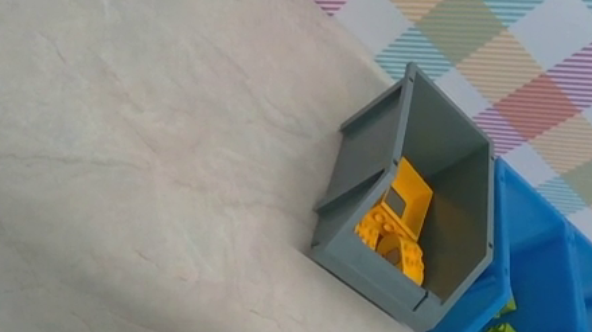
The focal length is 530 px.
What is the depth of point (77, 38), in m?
0.465
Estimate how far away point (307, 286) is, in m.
0.518
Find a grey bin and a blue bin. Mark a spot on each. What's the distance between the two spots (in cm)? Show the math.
Grey bin: at (447, 133), depth ≈ 64.3 cm
Blue bin: at (534, 261), depth ≈ 69.6 cm
Gap in the image plane ≈ 20.7 cm
Depth gap = 69.6 - 64.3 = 5.3 cm
Straight-line distance = √(gap in the image plane² + depth gap²) = √(20.7² + 5.3²) = 21.4 cm
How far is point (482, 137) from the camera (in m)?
0.634
